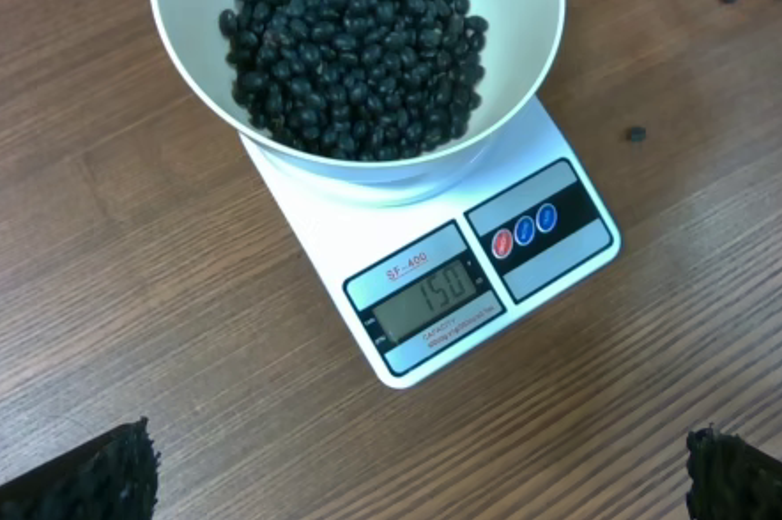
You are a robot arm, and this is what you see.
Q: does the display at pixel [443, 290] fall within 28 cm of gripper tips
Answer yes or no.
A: yes
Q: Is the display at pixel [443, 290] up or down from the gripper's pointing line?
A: down
